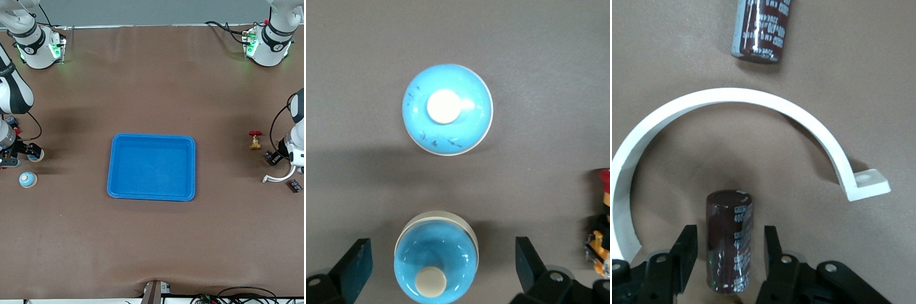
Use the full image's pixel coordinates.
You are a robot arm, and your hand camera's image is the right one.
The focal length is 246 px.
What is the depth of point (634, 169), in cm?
17.0
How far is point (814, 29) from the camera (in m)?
0.151
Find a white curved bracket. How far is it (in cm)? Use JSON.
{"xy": [730, 97], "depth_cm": 13.7}
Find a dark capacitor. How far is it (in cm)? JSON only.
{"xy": [729, 221], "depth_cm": 14.8}
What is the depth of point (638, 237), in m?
0.181
